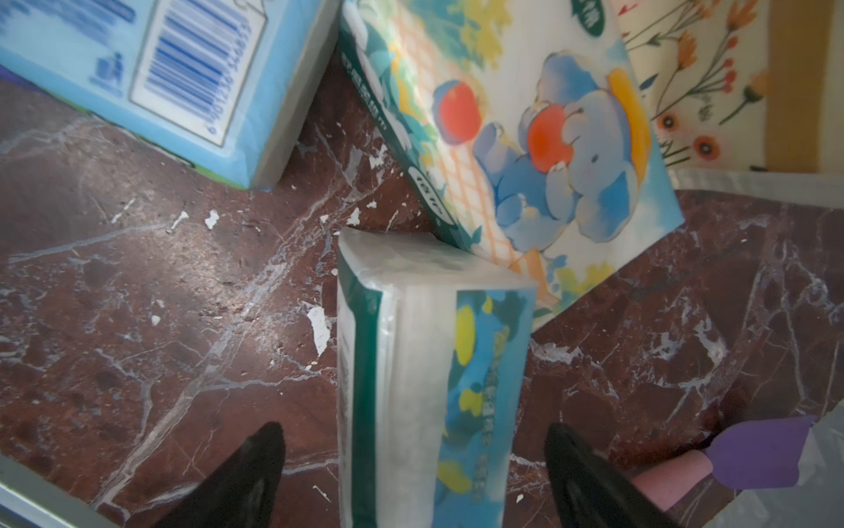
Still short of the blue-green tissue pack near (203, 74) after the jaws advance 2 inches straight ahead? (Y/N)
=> N
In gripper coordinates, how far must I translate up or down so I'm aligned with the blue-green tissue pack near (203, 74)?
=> 3.8 inches up
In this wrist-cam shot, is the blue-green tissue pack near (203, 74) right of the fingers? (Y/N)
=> N
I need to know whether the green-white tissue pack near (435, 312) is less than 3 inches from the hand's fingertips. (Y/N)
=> Y
